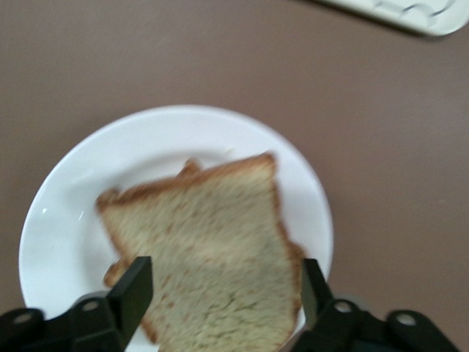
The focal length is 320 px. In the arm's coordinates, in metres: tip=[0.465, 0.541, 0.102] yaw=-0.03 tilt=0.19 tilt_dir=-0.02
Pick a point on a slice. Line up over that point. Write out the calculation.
Slice: pixel (207, 245)
Where the gripper would land: (220, 240)
Gap right in the picture ≈ -0.008 m
Gap up in the picture ≈ -0.002 m
Picture right, in the arm's axes = (cos(yaw), sin(yaw)) = (cos(-0.03), sin(-0.03)) = (1.000, -0.030)
Picture up, in the arm's axes = (-sin(yaw), cos(yaw)) = (0.030, 1.000)
Move = gap right × picture right + gap up × picture up = -0.008 × (1.000, -0.030) + (-0.002) × (0.030, 1.000) = (-0.008, -0.002) m
New position = tip + move = (0.465, 0.541) + (-0.008, -0.002) = (0.457, 0.539) m
Length of the move = √((-0.008)² + (-0.002)²) = 0.008 m
Lined up before the move (within 0.02 m)? 0.008 < 0.02, so yes
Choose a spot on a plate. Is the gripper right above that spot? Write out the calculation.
Plate: pixel (63, 183)
Where the gripper would land: (220, 240)
Gap right in the picture ≈ -0.103 m
Gap up in the picture ≈ 0.035 m
Picture right, in the arm's axes = (cos(yaw), sin(yaw)) = (cos(-0.03), sin(-0.03)) = (1.000, -0.030)
Picture up, in the arm's axes = (-sin(yaw), cos(yaw)) = (0.030, 1.000)
Move = gap right × picture right + gap up × picture up = -0.103 × (1.000, -0.030) + 0.035 × (0.030, 1.000) = (-0.102, 0.038) m
New position = tip + move = (0.465, 0.541) + (-0.102, 0.038) = (0.363, 0.579) m
Length of the move = √((-0.102)² + 0.038²) = 0.109 m
Lined up (within 0.02 m)? 0.109 ≥ 0.02, so no
